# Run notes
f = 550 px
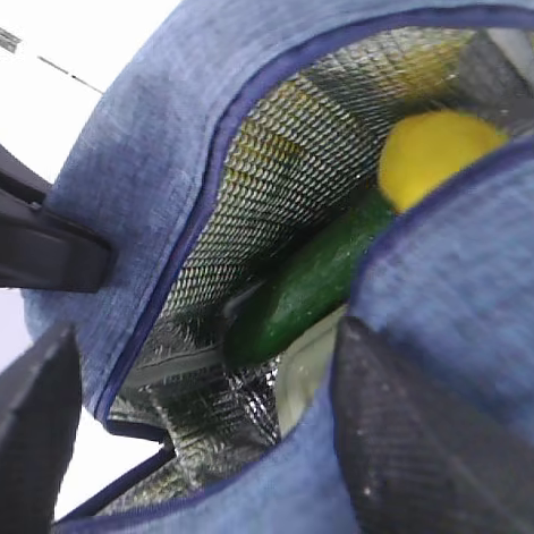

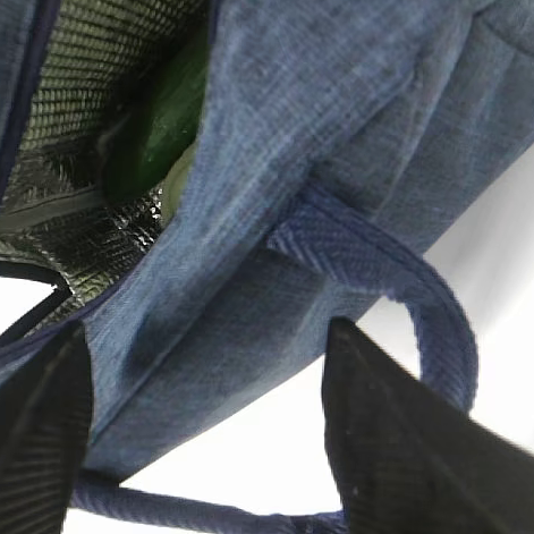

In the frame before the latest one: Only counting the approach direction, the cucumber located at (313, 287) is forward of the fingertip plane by 13 centimetres.
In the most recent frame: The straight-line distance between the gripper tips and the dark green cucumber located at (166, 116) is 15 centimetres.
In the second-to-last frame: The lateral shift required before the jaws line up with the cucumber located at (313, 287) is 5 centimetres right.
